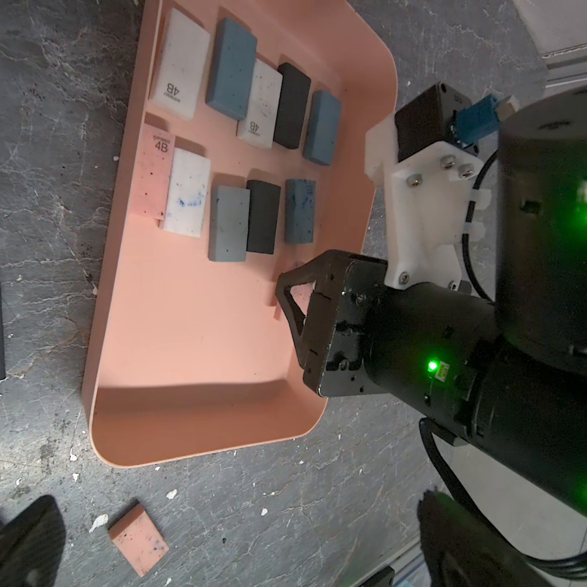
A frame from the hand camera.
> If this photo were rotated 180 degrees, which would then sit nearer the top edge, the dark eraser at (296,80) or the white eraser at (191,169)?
the white eraser
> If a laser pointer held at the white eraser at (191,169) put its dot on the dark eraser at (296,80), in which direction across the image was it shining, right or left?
right
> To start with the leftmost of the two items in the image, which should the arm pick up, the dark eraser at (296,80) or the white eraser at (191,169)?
the white eraser
